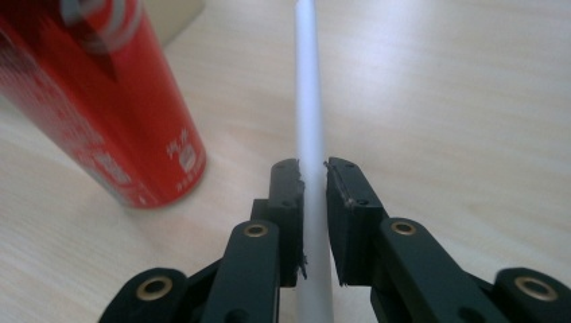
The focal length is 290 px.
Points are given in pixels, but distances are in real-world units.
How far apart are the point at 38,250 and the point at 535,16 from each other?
397 mm

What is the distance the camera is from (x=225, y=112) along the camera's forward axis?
20.0 cm

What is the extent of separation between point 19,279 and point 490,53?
334mm

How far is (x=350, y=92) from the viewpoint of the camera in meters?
0.207

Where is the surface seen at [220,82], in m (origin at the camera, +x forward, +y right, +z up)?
(0.218, -0.048, 0.059)

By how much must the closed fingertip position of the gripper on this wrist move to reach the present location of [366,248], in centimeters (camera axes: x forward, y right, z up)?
(-3.8, 1.2, -1.5)

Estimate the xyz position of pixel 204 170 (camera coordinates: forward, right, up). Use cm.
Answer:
(17.4, -4.8, -0.5)

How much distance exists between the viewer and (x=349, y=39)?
0.243m

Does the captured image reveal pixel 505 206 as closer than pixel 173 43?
Yes

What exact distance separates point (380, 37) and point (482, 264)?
0.186 meters

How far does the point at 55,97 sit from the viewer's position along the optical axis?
0.300 ft

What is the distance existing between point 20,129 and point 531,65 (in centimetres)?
36.9

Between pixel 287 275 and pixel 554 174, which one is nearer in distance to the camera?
pixel 287 275

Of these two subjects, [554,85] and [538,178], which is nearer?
[538,178]

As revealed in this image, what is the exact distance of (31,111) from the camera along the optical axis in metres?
0.097

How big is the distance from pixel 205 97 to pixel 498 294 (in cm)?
19.7

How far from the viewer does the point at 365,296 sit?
0.130 meters

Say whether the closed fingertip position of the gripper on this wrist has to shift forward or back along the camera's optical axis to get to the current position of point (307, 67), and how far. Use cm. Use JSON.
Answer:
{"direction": "forward", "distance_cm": 1.8}

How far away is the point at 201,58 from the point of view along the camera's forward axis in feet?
0.775

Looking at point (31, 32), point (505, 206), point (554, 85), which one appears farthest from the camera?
point (554, 85)

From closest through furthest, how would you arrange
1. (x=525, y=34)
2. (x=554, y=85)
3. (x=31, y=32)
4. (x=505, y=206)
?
(x=31, y=32)
(x=505, y=206)
(x=554, y=85)
(x=525, y=34)

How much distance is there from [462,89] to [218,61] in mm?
182

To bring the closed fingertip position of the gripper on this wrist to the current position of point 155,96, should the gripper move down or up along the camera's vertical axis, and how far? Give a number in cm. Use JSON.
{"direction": "up", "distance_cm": 3.2}

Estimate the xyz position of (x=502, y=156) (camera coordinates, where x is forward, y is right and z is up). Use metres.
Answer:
(0.171, 0.129, 0.003)

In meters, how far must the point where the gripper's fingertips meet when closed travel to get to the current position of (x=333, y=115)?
0.094

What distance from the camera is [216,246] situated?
0.484 feet

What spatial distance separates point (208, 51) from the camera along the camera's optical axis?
24.1 centimetres
